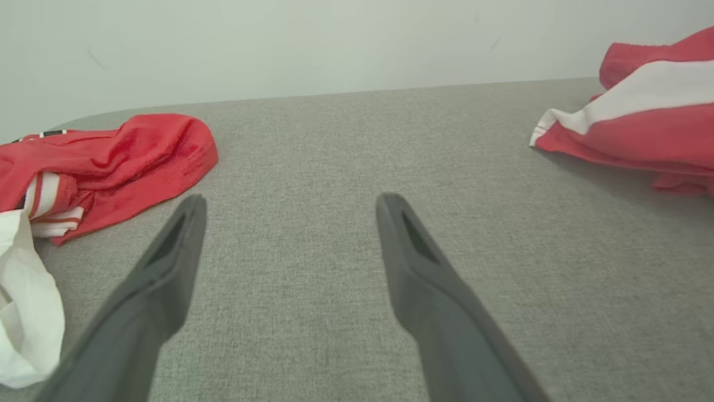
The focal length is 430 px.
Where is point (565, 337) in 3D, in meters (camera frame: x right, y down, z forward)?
(0.099, 0.066, 0.217)

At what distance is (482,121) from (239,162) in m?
0.215

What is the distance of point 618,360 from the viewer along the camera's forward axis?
0.210 metres

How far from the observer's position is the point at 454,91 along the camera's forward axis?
461 mm

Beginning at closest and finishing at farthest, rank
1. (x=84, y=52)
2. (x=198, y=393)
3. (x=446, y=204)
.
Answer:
(x=198, y=393) → (x=446, y=204) → (x=84, y=52)

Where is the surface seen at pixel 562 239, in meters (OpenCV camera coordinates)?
(0.119, 0.022, 0.265)

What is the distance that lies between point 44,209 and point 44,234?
2.0 cm

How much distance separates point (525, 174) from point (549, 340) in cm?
13.4

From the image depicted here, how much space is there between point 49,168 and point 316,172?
0.185 meters

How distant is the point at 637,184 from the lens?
307 millimetres

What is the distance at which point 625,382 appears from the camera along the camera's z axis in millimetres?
203

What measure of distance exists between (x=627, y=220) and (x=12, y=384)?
34.7 cm

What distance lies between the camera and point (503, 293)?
0.768 ft

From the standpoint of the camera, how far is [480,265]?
24.8 cm

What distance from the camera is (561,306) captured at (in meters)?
0.230

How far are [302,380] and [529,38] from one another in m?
0.619

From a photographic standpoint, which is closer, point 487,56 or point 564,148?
point 564,148

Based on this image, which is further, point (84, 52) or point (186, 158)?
point (84, 52)

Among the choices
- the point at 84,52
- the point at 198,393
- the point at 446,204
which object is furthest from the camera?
the point at 84,52

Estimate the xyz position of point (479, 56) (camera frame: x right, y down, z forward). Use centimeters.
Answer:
(18.0, -21.4, 65.1)

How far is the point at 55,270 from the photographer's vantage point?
237 millimetres

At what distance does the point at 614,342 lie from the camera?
8.54 inches

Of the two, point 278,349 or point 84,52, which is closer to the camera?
point 278,349
